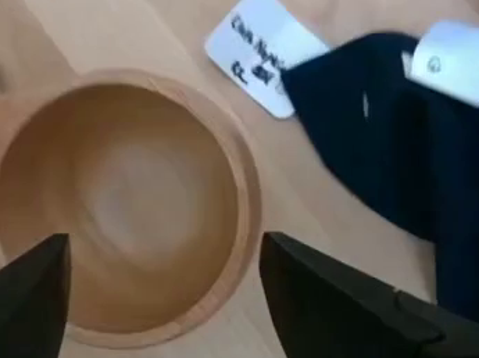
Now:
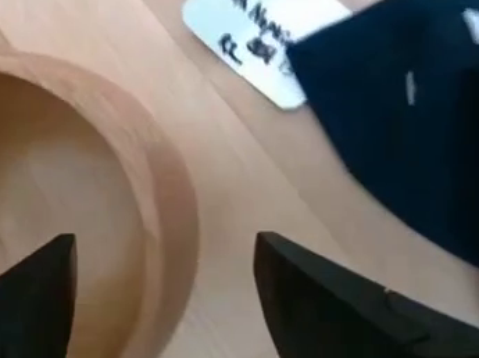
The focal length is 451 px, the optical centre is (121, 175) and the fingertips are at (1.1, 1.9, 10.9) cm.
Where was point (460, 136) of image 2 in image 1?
[398, 140]
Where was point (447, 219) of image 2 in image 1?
[393, 201]
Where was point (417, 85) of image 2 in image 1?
[369, 103]
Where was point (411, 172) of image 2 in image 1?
[367, 165]
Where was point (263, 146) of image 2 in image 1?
[261, 145]
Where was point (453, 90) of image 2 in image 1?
[393, 108]
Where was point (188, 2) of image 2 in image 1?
[208, 37]
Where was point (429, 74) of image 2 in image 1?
[378, 95]
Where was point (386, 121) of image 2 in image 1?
[350, 128]
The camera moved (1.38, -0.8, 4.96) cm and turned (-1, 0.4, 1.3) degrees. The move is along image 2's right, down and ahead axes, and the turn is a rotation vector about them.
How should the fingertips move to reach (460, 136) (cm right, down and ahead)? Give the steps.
In image 1: (398, 140)
Lens distortion: small
Corrected for the turn = (398, 140) rotated by (1, -0.4, -1.3) degrees = (393, 126)
Disparity in x = 393 − 460 = -67 px
Pixels from centre = 393 − 121 = 272 px
Depth = (focal length × move right − pixels from centre × move ahead) / disparity = (451 × 1.38 − 272 × 4.96) / (-67) = (622.38 − 1349.12) / (-67) = -726.74 / (-67) = 10.8 cm
Right of the camera = (x − centre x) × depth / focal length = (460 − 121) × 10.8 / 451 = 8.1 cm
Down from the camera = (y − centre y) × depth / focal length = (136 − 175) × 10.8 / 451 = -0.9 cm
From the fingertips = (right, down, depth) − fingertips = (8.1, -0.9, 10.8) − (1.1, 1.9, 10.9) = (7.0, -2.8, -0.1) cm
If I closed now, would that point be between the fingertips? no
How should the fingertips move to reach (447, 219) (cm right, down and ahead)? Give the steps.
In image 1: (393, 201)
Lens distortion: small
Corrected for the turn = (393, 201) rotated by (1, -0.4, -1.3) degrees = (389, 187)
Disparity in x = 389 − 447 = -58 px
Pixels from centre = 389 − 121 = 268 px
Depth = (focal length × move right − pixels from centre × move ahead) / disparity = (451 × 1.38 − 268 × 4.96) / (-58) = (622.38 − 1329.28) / (-58) = -706.9 / (-58) = 12.2 cm
Right of the camera ≈ 9.0 cm
Down from the camera ≈ 1.2 cm
From the fingertips = (right, down, depth) − fingertips = (9.0, 1.2, 12.2) − (1.1, 1.9, 10.9) = (7.9, -0.7, 1.3) cm
If I closed now, would that point be between the fingertips? no
